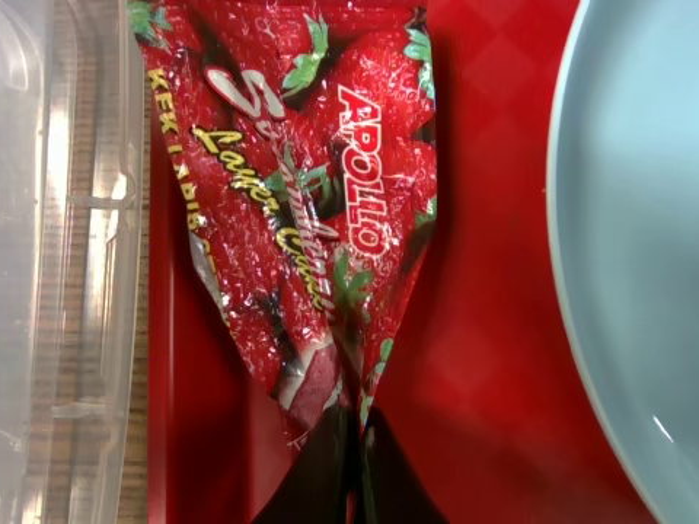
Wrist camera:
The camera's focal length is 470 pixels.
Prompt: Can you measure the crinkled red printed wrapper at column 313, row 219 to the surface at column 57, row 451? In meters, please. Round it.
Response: Just about 0.08 m.

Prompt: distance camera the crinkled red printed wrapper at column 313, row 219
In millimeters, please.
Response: About 94 mm.

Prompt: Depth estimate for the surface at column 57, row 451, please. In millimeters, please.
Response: 104 mm from the camera.

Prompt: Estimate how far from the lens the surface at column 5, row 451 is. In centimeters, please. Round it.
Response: Maybe 11 cm.

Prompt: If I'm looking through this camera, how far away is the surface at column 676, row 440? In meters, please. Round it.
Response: The camera is 0.09 m from the surface at column 676, row 440.

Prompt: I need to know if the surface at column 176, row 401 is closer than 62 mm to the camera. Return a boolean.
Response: False

